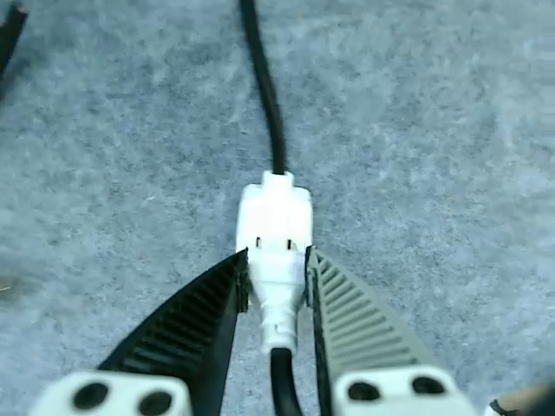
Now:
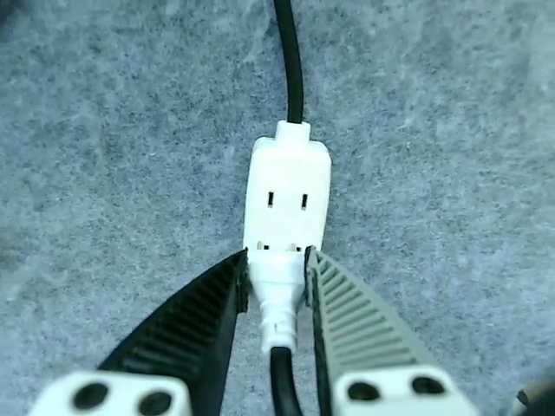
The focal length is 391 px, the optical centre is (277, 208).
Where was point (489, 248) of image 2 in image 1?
[463, 279]
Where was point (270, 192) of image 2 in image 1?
[254, 240]
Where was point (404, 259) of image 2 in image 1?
[385, 288]
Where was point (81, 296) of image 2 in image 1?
[95, 315]
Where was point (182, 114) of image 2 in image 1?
[176, 165]
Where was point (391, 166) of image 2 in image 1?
[369, 209]
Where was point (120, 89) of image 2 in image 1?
[118, 144]
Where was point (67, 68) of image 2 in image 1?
[68, 126]
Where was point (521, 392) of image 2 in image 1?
[494, 402]
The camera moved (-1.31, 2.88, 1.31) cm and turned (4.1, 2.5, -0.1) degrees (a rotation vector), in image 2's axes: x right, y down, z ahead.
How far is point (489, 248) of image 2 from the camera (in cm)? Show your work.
In image 1: (463, 279)
Lens distortion: small
Without the rotation = (463, 279) rotated by (-4.1, -2.5, 0.1) degrees = (445, 307)
Disparity in y = 307 - 248 = 59 px
Pixels from centre = 307 - 208 = 99 px
Depth = (focal length * move down - pixels from centre * move ahead) / disparity = (391 * 2.88 - 99 * 1.31) / 59 = (1126.08 - 129.69) / 59 = 996.39 / 59 = 16.9 cm
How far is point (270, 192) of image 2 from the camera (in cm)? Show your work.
In image 1: (254, 240)
Lens distortion: small
Without the rotation = (254, 240) rotated by (-4.1, -2.5, 0.1) degrees = (236, 268)
Disparity in y = 268 - 192 = 76 px
Pixels from centre = 268 - 208 = 60 px
Depth = (focal length * move down - pixels from centre * move ahead) / disparity = (391 * 2.88 - 60 * 1.31) / 76 = (1126.08 - 78.6) / 76 = 1047.48 / 76 = 13.8 cm
